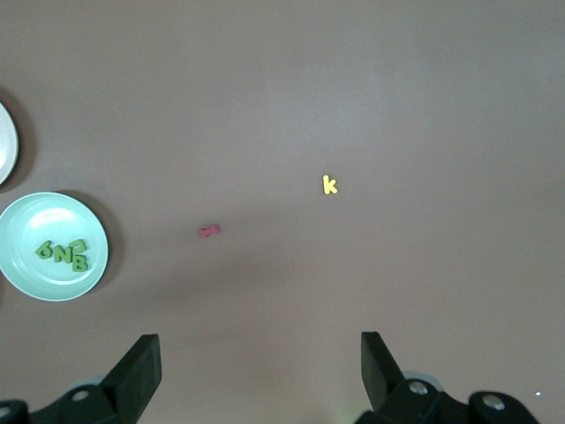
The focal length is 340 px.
point (x=313, y=184) depth from viewpoint = 61.7cm
estimated depth of the plate at (x=27, y=274) = 62.2cm
Euclidean the letters at (x=64, y=254)–the plate at (x=27, y=274) = 7.7cm
the letters at (x=64, y=254) camera depth = 62.1cm
